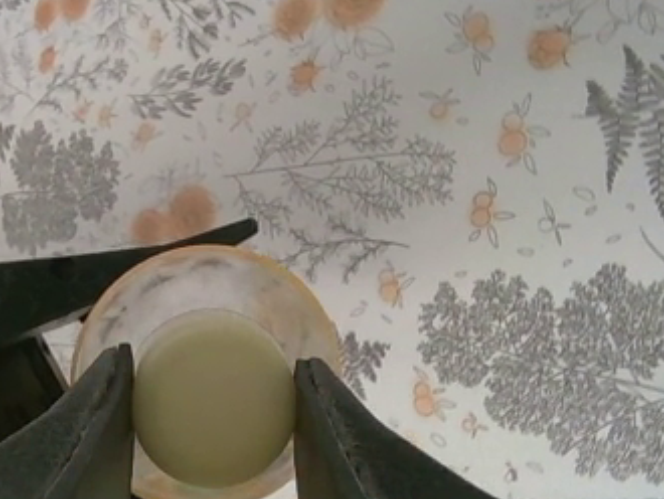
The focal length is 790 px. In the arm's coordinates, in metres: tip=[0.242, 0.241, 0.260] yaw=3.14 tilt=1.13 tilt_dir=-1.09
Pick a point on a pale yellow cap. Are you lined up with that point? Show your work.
Pale yellow cap: at (214, 399)
Going straight down, the gripper lands at: (644, 341)
Error right in the image: about 0.011 m (measured parallel to the ground, though from here the point appears left of the landing spot)
Error up in the image: about -0.004 m
Image right, in the arm's axes = (cos(yaw), sin(yaw)) = (cos(3.14), sin(3.14)) = (-1.000, 0.002)
Image up, in the arm's axes = (-sin(yaw), cos(yaw)) = (-0.002, -1.000)
Move = error right * image right + error up * image up = 0.011 * (-1.000, 0.002) + (-0.004) * (-0.002, -1.000) = (-0.011, 0.004) m
Target = tip + move = (0.242, 0.241) + (-0.011, 0.004) = (0.231, 0.245) m
Length of the move = sqrt((-0.011)^2 + 0.004^2) = 0.012 m
Lined up (within 0.02 m)? 0.012 < 0.02, so yes
